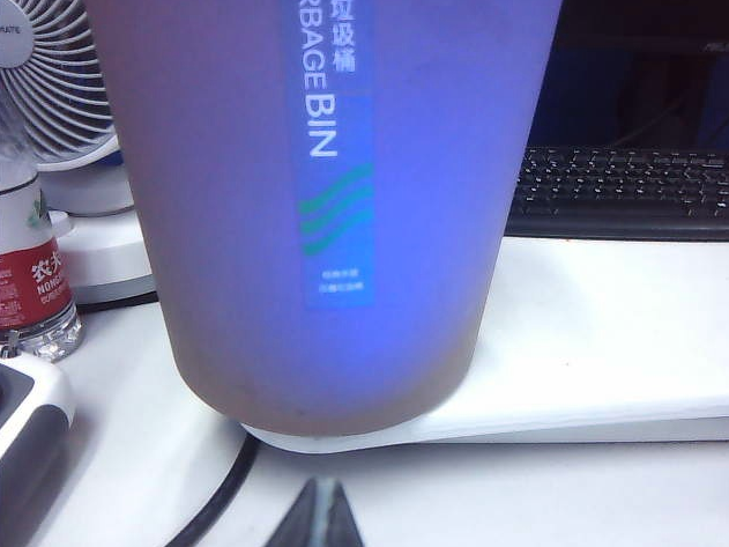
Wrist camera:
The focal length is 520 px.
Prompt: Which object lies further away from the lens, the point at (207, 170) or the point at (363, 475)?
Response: the point at (363, 475)

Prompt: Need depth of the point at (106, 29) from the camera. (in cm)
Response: 16.8 centimeters

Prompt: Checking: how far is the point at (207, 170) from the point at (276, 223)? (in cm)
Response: 2.8 centimeters

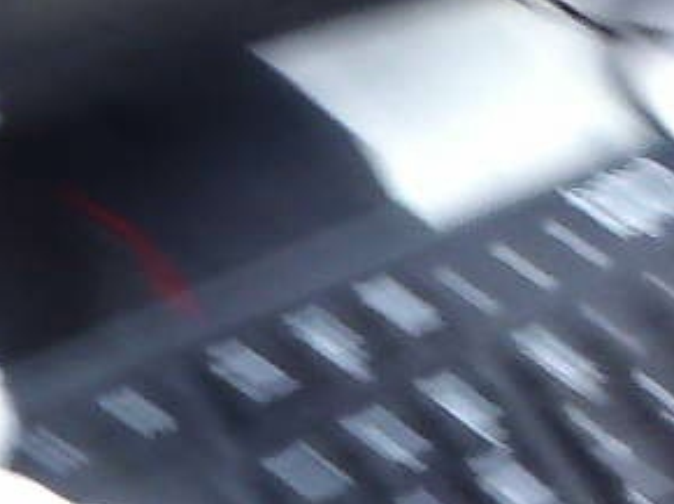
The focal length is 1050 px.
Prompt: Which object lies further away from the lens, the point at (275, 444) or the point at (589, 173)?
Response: the point at (589, 173)

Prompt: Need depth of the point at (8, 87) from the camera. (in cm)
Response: 12.0 centimeters

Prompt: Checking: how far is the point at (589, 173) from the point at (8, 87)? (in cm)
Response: 17.1 centimeters

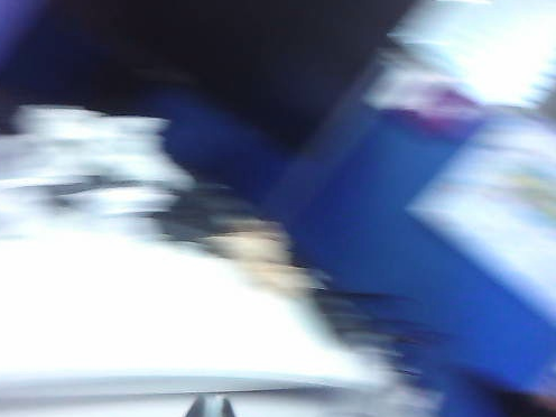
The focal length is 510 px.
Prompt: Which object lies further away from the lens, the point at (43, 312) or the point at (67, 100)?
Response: the point at (67, 100)

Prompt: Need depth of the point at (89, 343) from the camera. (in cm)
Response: 35.4 centimeters

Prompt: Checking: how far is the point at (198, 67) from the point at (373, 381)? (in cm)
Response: 46.1 centimeters

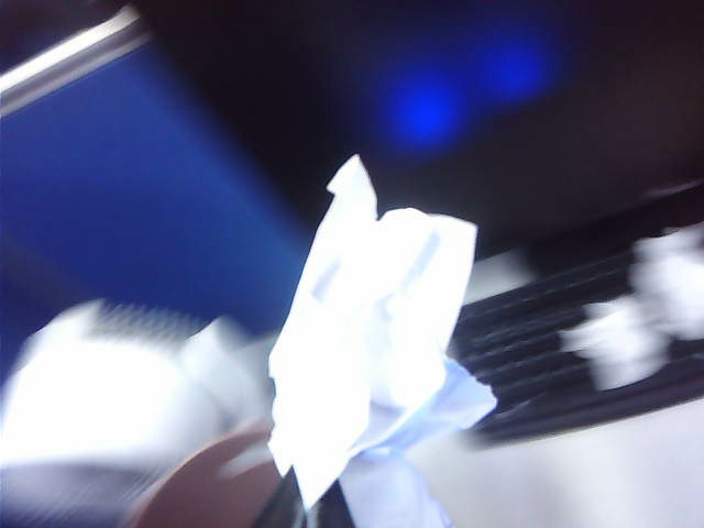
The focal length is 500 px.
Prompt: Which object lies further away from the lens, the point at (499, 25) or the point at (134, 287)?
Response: the point at (134, 287)

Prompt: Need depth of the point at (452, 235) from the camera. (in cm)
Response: 13.2 centimeters

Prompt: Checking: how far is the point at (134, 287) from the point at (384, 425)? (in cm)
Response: 59.2 centimeters

